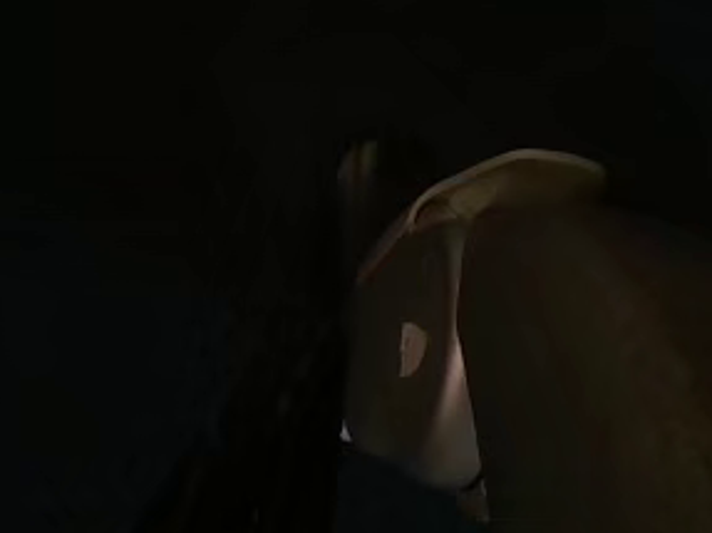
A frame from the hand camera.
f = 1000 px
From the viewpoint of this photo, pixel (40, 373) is 60cm away.
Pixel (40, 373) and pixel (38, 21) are 20cm apart.
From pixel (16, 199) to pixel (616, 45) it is 35cm.
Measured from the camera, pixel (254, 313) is 59cm away.
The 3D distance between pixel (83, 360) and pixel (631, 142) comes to 34cm.
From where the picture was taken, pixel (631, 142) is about 57cm away.
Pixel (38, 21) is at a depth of 56cm.
